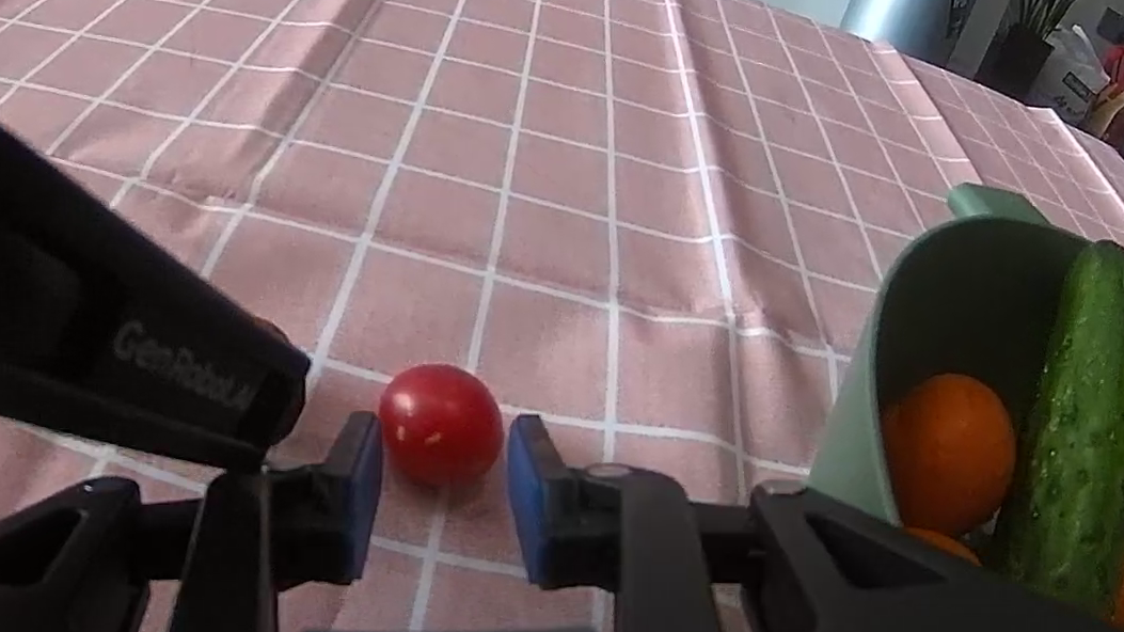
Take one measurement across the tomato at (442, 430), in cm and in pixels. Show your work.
Physical size ≈ 2.9 cm
Edge pixels: (428, 363), (456, 489)
Size in pixels = sqrt((456 - 428)^2 + (489 - 363)^2) = 129 px
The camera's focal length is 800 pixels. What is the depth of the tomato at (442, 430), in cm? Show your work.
Distance from the camera = focal length * physical size / size in pixels = 800 * 2.9 / 129 = 18.0 cm
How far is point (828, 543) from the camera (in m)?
0.077
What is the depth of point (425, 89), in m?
0.321
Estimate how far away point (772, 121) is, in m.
0.364
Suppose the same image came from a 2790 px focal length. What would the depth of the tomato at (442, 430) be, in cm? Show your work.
Distance from the camera = focal length * physical size / size in pixels = 2790 * 2.9 / 129 = 62.7 cm
